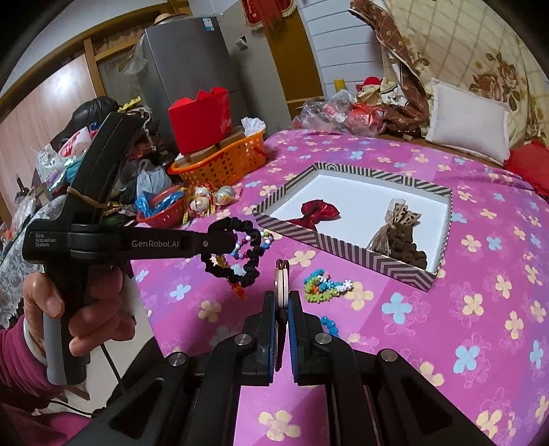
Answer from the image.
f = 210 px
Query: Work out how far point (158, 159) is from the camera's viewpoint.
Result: 114.7 cm
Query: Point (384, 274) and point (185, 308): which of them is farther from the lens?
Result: point (185, 308)
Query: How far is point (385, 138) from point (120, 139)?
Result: 95.1 cm
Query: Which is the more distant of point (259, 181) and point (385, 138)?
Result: point (385, 138)
